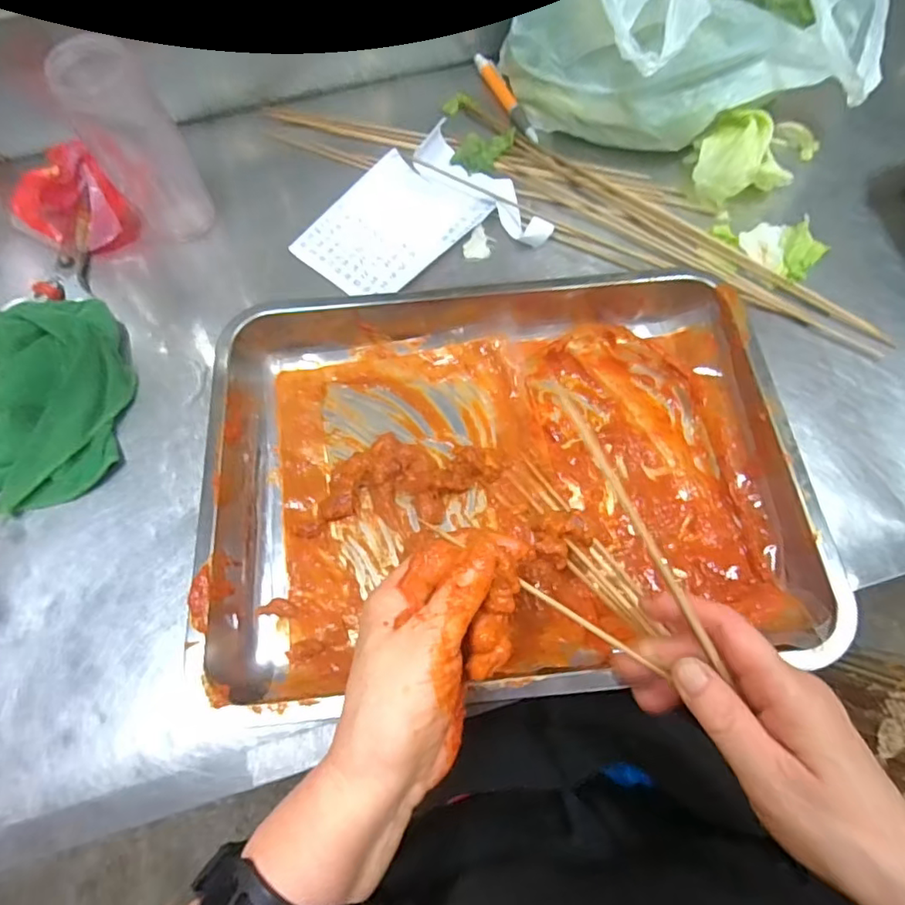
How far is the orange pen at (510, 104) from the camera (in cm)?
56.6
